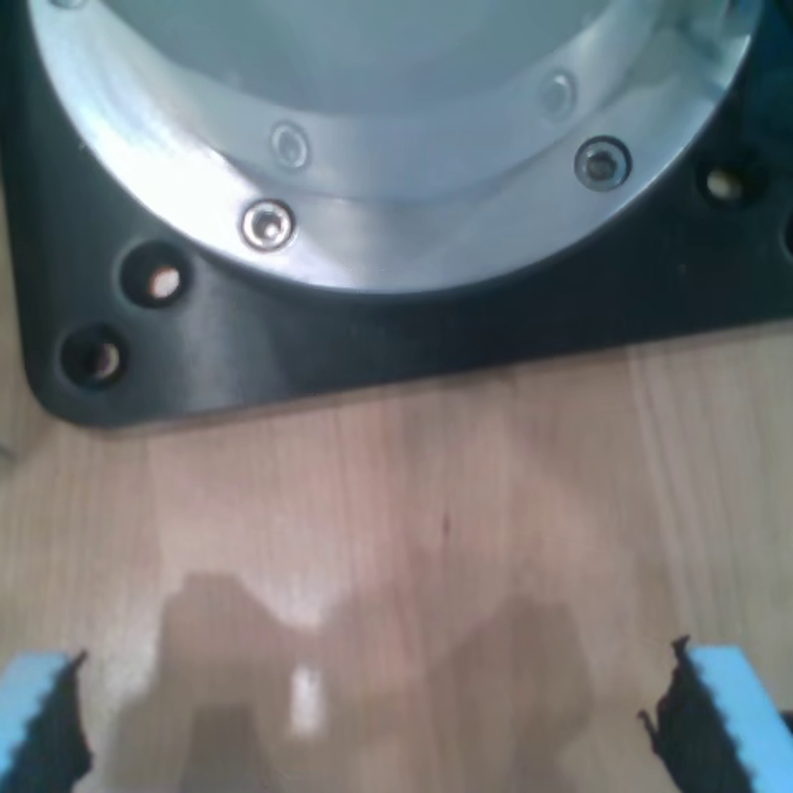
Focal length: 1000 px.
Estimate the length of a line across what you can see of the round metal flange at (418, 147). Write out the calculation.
Actual size ~ 9.3 cm
Edges: (90, 147), (686, 147)
Size in pixels = 686 - 90 = 596 px
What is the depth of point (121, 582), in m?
0.17
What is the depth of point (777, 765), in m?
0.10
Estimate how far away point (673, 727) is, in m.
0.13
